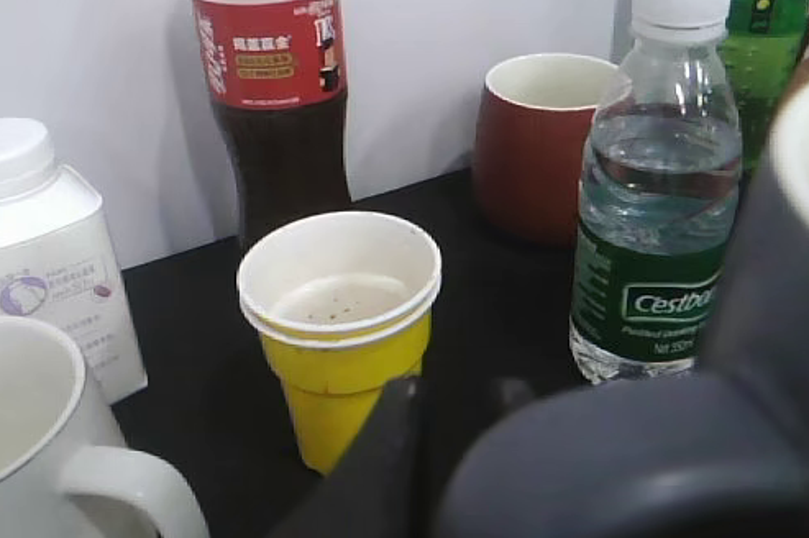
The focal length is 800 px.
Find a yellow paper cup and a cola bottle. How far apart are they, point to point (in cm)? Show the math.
Yellow paper cup: at (342, 332), depth: about 24.8 cm
Cola bottle: at (269, 71), depth: about 31.3 cm
Difference in the image plane: about 9.9 cm
Depth difference = 31.3 - 24.8 = 6.5 cm
Distance = sqrt(difference in the image plane^2 + depth difference^2) = sqrt(9.9^2 + 6.5^2) = 11.8 cm
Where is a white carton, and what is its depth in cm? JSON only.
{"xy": [27, 251], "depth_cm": 28.4}
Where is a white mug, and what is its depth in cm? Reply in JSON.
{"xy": [10, 497], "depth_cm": 20.3}
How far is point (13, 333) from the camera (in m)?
0.253
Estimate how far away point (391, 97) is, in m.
0.445
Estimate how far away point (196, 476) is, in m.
0.296
